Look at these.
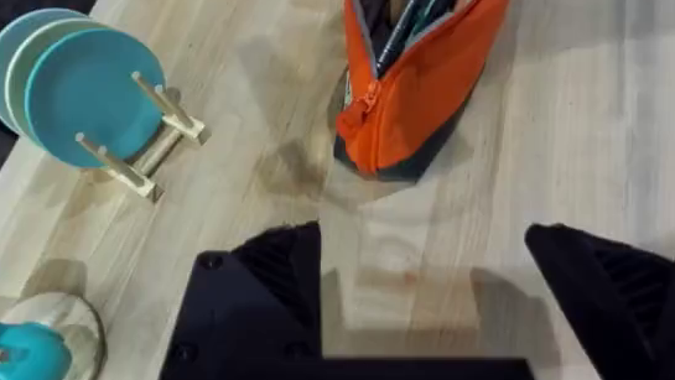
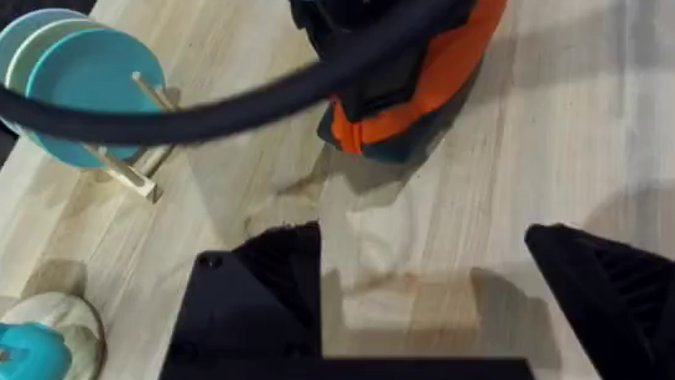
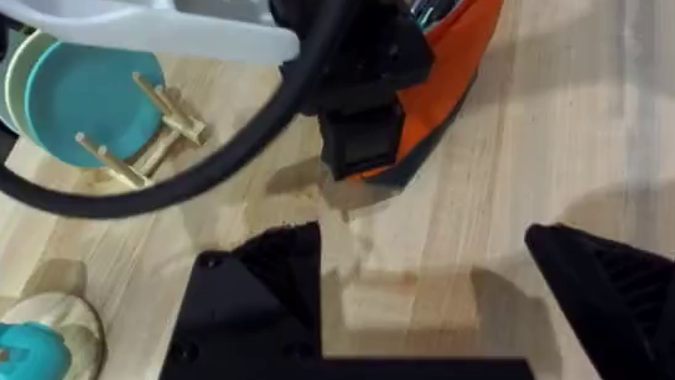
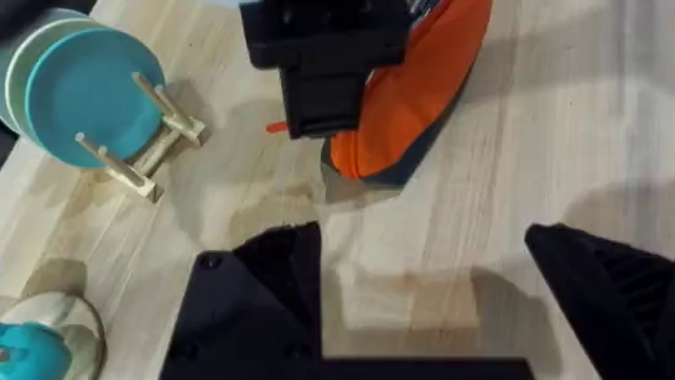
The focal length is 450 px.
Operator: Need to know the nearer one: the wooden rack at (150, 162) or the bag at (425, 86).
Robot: the bag
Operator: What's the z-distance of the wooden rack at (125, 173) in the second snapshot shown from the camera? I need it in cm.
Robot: 36.2 cm
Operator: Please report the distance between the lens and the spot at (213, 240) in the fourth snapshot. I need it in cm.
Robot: 37.1 cm
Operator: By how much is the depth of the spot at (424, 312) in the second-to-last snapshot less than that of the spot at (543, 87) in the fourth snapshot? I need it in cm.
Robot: 6.6 cm
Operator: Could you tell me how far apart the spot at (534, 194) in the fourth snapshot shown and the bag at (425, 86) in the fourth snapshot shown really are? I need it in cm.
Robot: 12.3 cm
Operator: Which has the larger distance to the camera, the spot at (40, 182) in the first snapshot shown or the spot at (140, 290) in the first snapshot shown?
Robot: the spot at (40, 182) in the first snapshot shown
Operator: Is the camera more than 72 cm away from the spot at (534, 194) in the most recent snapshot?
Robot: no
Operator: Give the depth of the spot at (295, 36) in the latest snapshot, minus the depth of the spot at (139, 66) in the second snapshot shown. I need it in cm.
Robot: -19.8 cm
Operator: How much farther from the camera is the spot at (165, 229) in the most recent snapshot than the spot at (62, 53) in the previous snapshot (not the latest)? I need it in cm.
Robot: 6.1 cm
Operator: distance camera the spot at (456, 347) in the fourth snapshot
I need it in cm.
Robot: 31.8 cm
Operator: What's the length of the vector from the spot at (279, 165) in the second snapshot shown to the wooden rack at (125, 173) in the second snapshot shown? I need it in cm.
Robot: 12.6 cm
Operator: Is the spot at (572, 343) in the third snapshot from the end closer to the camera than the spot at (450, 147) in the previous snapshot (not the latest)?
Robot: yes
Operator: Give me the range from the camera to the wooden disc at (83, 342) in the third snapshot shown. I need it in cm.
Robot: 33.8 cm
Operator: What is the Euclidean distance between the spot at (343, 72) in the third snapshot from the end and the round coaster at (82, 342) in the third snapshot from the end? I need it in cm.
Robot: 36.5 cm
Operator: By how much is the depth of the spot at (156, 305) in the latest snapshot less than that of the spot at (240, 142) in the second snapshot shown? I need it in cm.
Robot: 5.4 cm
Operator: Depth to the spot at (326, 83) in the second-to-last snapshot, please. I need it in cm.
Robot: 19.9 cm
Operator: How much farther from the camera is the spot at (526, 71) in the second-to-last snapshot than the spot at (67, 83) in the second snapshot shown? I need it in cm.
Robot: 7.2 cm
